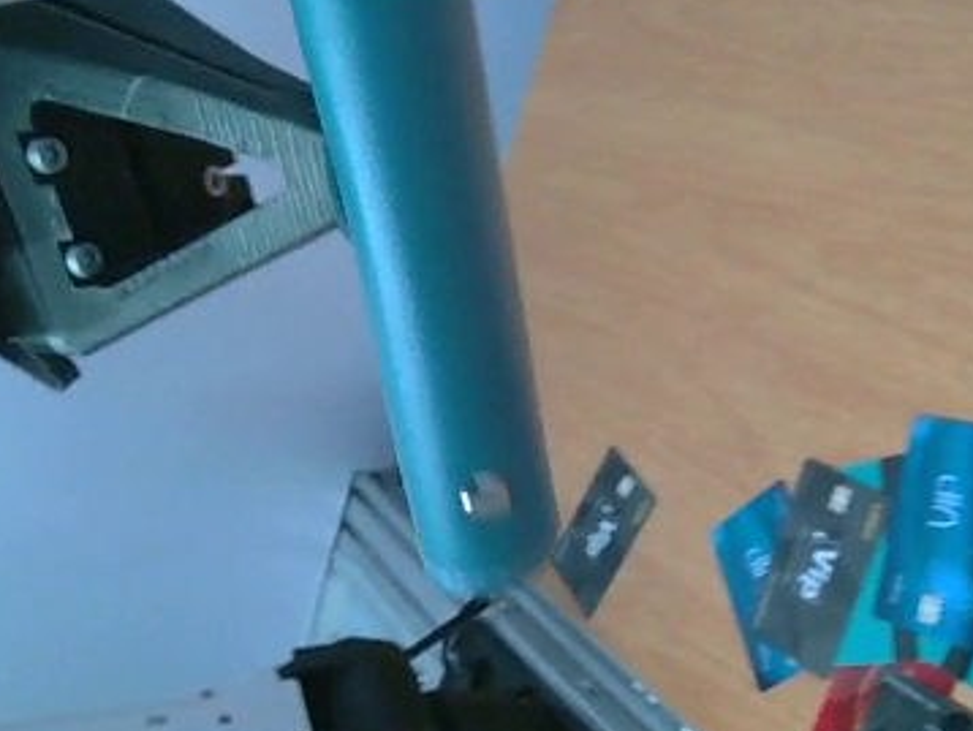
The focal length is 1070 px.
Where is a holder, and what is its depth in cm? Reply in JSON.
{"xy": [409, 218], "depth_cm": 13.1}
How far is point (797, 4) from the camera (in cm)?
52.3
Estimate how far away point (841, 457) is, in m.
0.470
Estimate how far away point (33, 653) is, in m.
0.763
